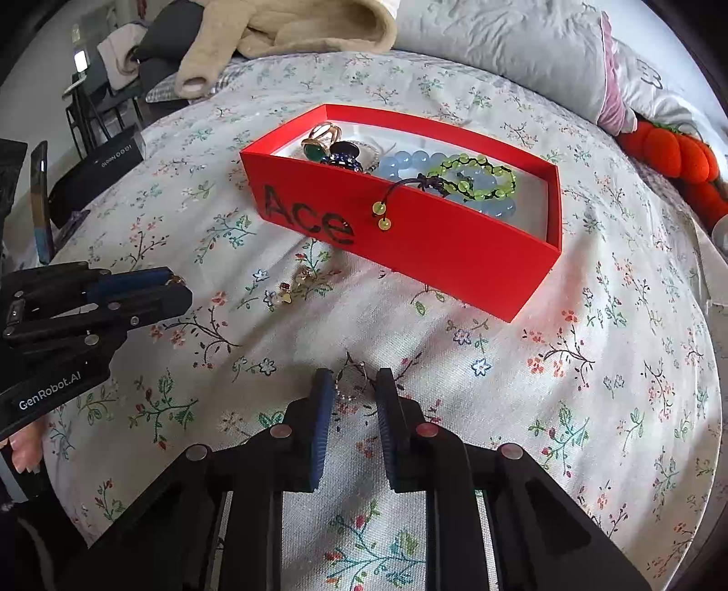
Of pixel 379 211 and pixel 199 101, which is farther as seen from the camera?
pixel 199 101

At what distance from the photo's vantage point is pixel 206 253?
0.17 metres

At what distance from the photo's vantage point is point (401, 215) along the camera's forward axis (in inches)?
4.83

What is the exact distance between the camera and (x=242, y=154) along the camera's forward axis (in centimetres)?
14.4

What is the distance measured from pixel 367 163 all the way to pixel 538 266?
12.1 cm

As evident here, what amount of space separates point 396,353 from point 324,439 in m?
0.06

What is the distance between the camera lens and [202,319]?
14.5cm

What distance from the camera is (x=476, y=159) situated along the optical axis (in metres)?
0.13

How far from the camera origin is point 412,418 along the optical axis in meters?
0.09

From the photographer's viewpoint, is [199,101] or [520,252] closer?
[520,252]

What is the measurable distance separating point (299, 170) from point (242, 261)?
71 millimetres

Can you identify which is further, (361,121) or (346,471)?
(361,121)

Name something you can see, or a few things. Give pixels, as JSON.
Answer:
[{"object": "thin silver ring", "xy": [351, 382]}, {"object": "dark box", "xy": [100, 168]}, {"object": "green bead bracelet", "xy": [473, 181]}]

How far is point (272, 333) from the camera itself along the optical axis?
0.14 m

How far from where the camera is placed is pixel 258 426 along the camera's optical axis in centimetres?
10.6

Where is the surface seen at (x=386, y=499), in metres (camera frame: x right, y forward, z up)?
(0.012, 0.091, -0.076)

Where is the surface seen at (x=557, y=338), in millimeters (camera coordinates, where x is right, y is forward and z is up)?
(116, 130, -18)

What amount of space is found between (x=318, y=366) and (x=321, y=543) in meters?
0.08
